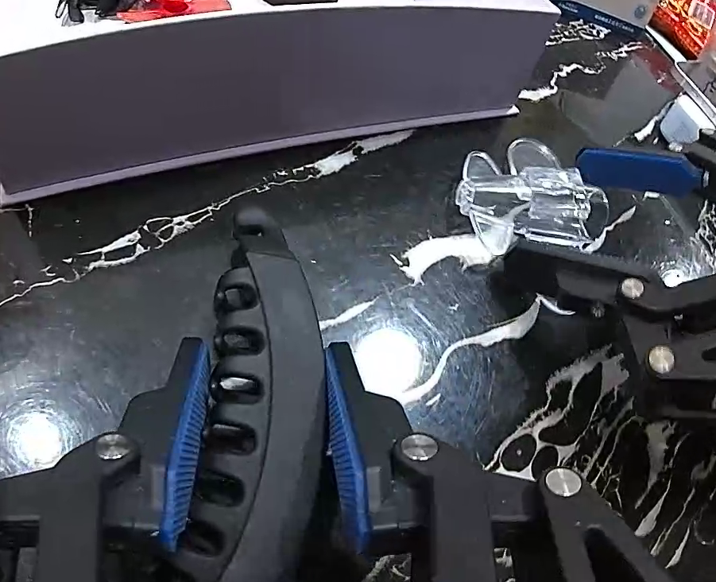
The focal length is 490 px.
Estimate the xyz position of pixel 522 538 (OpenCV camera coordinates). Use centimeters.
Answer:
(3.1, 4.4, 7.5)

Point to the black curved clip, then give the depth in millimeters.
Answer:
(255, 405), 108 millimeters

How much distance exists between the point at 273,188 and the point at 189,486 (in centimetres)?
10.7

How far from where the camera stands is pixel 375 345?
0.14 meters

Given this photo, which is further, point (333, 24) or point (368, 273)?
point (368, 273)

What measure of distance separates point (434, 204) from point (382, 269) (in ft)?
0.12

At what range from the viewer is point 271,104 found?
5.91 inches

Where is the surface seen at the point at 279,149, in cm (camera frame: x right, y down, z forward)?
(-2.8, -5.1, 17.0)

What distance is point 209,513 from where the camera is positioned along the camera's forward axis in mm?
93

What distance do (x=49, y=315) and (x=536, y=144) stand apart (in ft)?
0.68

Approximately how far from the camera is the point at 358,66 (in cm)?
15.1

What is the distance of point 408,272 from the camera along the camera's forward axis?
0.522ft

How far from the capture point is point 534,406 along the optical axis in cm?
14.7

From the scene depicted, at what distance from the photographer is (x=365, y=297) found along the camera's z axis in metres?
0.15

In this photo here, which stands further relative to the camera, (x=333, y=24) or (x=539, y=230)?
(x=539, y=230)

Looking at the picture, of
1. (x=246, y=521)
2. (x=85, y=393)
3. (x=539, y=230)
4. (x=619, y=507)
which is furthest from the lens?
(x=539, y=230)

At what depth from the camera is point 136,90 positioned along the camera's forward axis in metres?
0.12

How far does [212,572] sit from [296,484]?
0.03 metres
